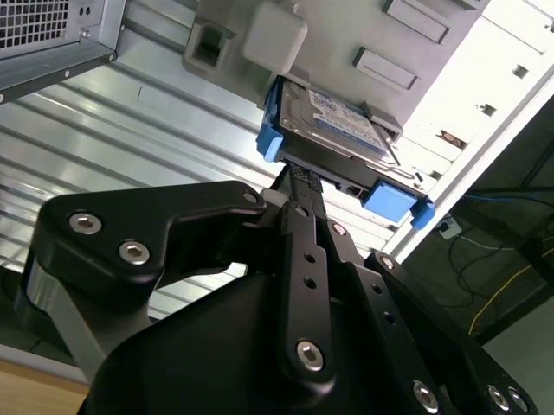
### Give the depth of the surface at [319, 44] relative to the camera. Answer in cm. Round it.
30

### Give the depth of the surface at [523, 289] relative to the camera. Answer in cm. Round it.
151

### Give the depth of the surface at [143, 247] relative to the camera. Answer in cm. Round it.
7

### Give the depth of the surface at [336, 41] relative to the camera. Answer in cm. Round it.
30

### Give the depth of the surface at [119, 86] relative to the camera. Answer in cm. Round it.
34

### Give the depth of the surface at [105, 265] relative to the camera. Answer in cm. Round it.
6

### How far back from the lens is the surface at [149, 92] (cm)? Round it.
34

